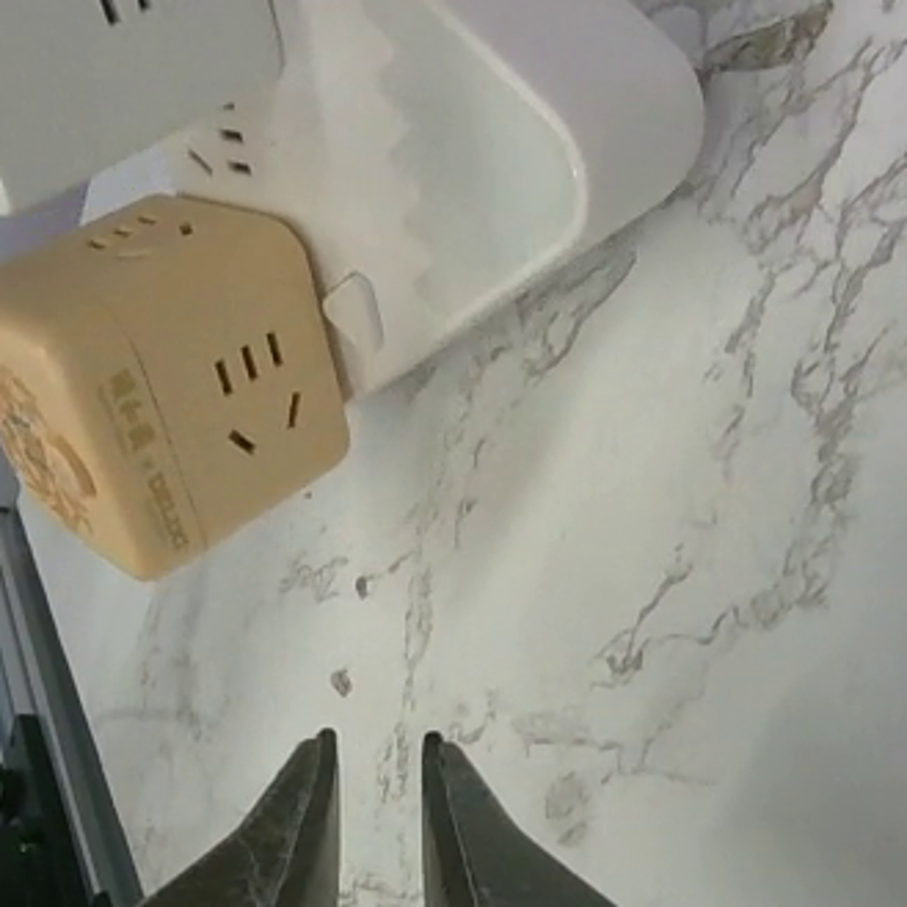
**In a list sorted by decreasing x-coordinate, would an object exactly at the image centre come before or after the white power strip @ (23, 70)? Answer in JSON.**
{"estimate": "before"}

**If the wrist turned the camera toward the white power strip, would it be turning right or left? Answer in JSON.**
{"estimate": "left"}

